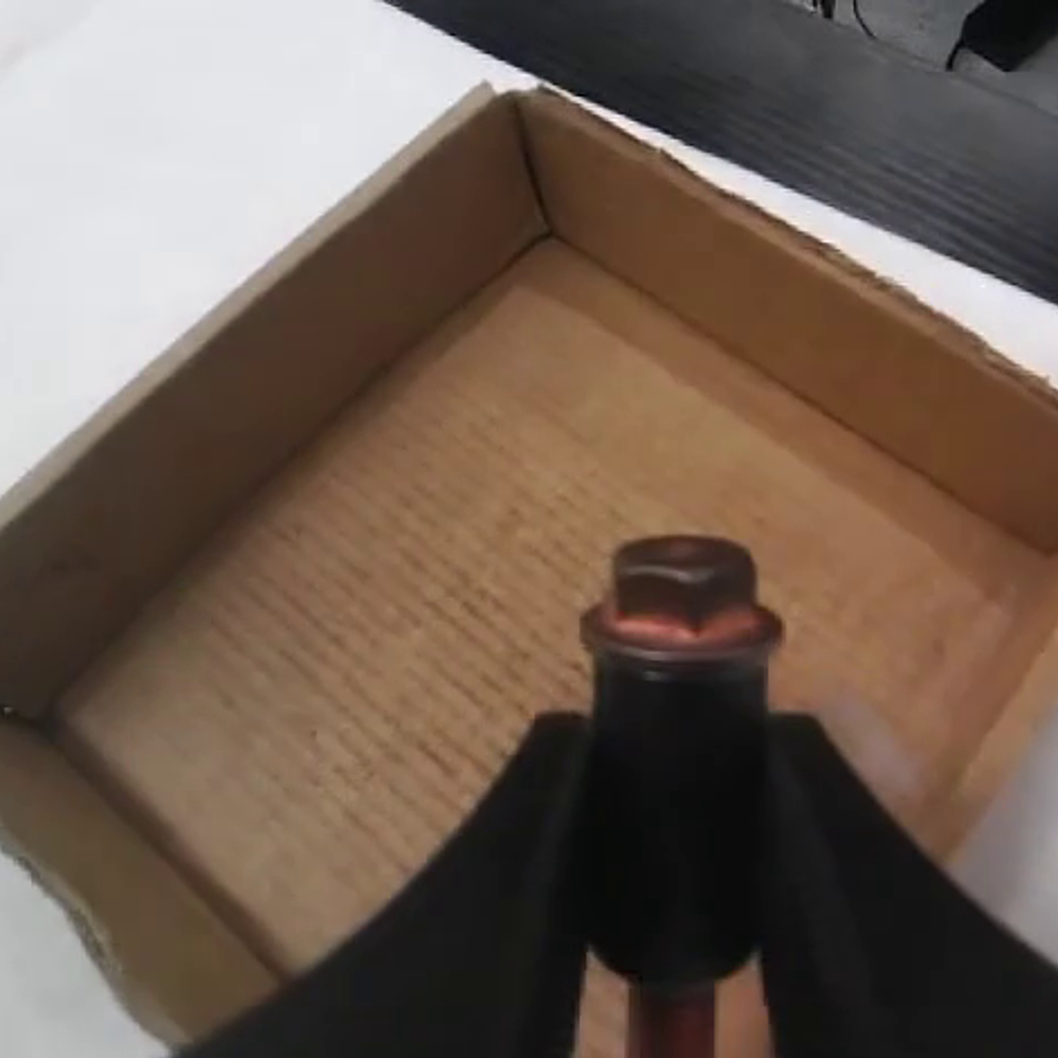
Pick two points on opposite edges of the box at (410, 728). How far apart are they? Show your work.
Actual size ≈ 17.2 cm
Endpoints: (116, 983), (907, 297)
Apparent size = sqrt((907 - 116)^2 + (983 - 297)^2) = 1047 px
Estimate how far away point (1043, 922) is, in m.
0.196
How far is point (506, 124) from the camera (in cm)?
23.9
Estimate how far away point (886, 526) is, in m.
0.230
